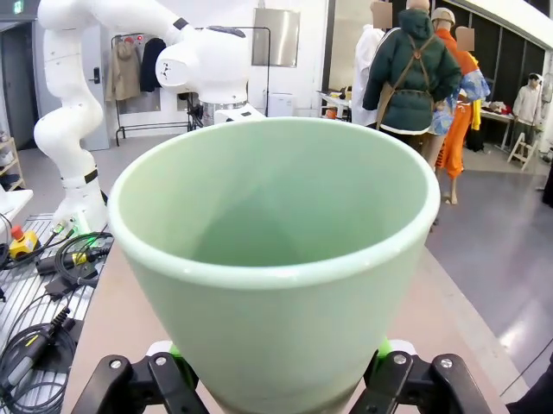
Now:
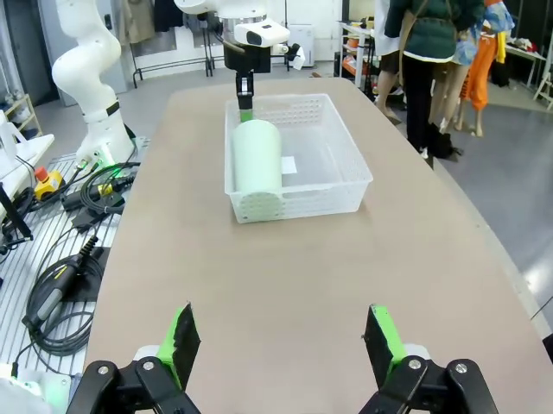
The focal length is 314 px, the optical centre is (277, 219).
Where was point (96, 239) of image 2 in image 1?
[68, 310]
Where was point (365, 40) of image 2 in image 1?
[343, 112]
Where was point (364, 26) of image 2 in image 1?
[343, 97]
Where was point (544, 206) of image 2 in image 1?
[520, 269]
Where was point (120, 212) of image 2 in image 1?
[93, 285]
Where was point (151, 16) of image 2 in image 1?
[138, 75]
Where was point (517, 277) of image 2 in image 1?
[493, 342]
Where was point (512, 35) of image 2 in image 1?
[487, 100]
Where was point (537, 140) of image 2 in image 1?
[512, 202]
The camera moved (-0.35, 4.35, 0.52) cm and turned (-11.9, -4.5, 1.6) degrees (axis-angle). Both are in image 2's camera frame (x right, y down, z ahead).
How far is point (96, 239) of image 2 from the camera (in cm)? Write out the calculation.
Same point in image 1: (68, 310)
Lens distortion: too large to triangulate
Depth by eye ≈ 60.7 cm
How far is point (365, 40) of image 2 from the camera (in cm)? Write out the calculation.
Same point in image 1: (343, 112)
Lens distortion: too large to triangulate
Depth by eye ≈ 253.5 cm
